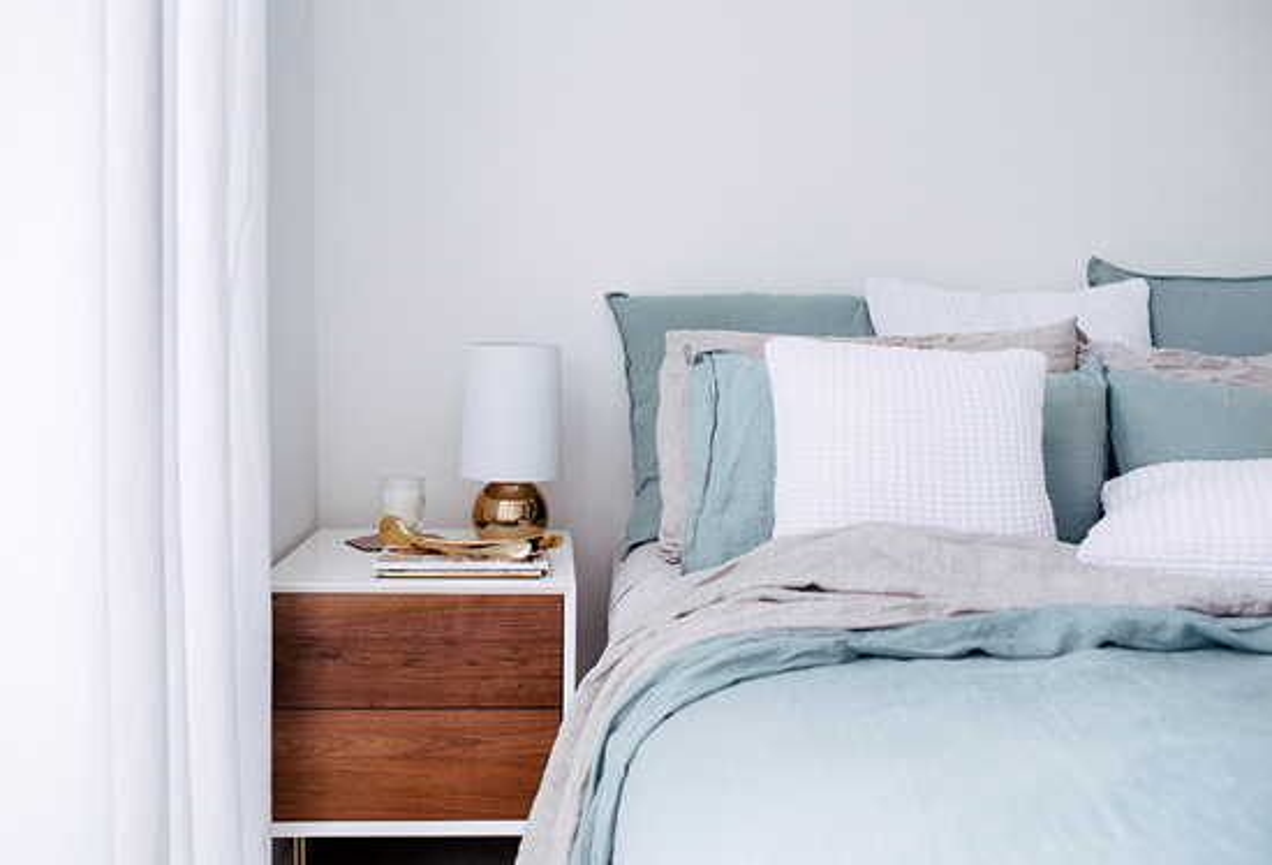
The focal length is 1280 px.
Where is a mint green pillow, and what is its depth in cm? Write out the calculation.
Position in the image: (752, 454)
Opposite edges: (688, 463), (1104, 445)
Apparent size = sqrt((1104 - 688)**2 + (463 - 445)**2) = 416 px
Physical size ~ 67.4 cm
Depth = focal length * physical size / apparent size = 1280 * 67.4 / 416 = 207.4 cm
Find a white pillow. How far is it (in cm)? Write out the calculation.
Position in the image: (907, 438)
Opposite edges: (775, 424), (1041, 452)
Apparent size = sqrt((1041 - 775)**2 + (452 - 424)**2) = 267 px
Physical size ~ 40.2 cm
Depth = focal length * physical size / apparent size = 1280 * 40.2 / 267 = 192.7 cm
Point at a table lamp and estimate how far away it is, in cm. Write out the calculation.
Position in the image: (512, 433)
Opposite edges: (507, 537), (516, 343)
Apparent size = sqrt((516 - 507)**2 + (537 - 343)**2) = 194 px
Physical size ~ 34.7 cm
Depth = focal length * physical size / apparent size = 1280 * 34.7 / 194 = 228.9 cm
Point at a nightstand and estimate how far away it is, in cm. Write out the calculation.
Position in the image: (412, 695)
Opposite edges: (274, 732), (574, 651)
Apparent size = sqrt((574 - 274)**2 + (732 - 651)**2) = 311 px
Physical size ~ 50.3 cm
Depth = focal length * physical size / apparent size = 1280 * 50.3 / 311 = 207.0 cm
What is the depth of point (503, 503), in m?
2.307
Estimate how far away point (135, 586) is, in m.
1.512
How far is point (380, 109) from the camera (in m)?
2.501
